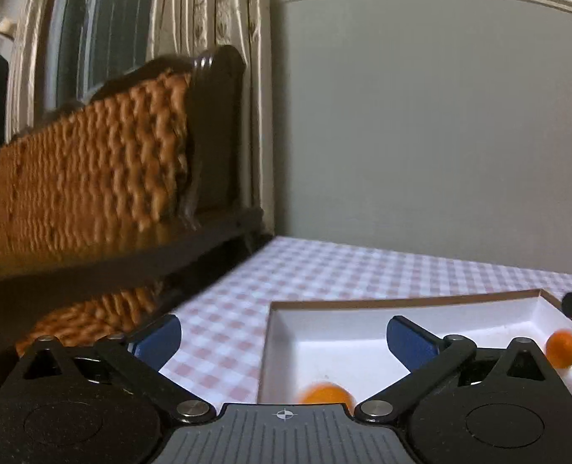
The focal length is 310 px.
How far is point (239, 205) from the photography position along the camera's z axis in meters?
0.646

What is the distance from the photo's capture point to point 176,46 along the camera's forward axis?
1.981 feet

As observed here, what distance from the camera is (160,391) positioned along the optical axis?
0.065 m

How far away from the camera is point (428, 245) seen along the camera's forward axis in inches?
22.40

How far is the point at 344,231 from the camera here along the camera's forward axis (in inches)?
25.18

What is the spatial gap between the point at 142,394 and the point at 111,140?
682 mm

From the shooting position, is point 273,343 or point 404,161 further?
point 404,161

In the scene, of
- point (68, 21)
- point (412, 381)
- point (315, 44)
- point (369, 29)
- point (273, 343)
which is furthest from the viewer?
point (68, 21)

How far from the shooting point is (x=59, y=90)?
127.9cm

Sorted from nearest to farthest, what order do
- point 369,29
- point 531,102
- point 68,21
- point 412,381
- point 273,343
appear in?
1. point 412,381
2. point 273,343
3. point 531,102
4. point 369,29
5. point 68,21

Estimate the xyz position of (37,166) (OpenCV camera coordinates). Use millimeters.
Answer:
(-852, -232, 809)

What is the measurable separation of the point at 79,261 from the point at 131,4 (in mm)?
1330

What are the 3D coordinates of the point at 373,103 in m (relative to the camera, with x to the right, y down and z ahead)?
(0.167, -0.248, 0.553)

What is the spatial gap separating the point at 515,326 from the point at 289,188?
1.670 ft

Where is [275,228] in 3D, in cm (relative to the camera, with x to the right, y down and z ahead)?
(-2.4, -0.7, 70.9)

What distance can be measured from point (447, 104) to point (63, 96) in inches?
71.24

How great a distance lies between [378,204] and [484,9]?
0.474m

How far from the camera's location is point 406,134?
54.0 cm

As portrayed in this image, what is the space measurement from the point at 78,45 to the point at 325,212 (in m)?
1.711

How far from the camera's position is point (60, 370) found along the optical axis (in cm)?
6.5

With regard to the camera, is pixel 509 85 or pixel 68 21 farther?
pixel 68 21

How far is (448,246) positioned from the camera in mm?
552

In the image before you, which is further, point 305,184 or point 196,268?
point 305,184
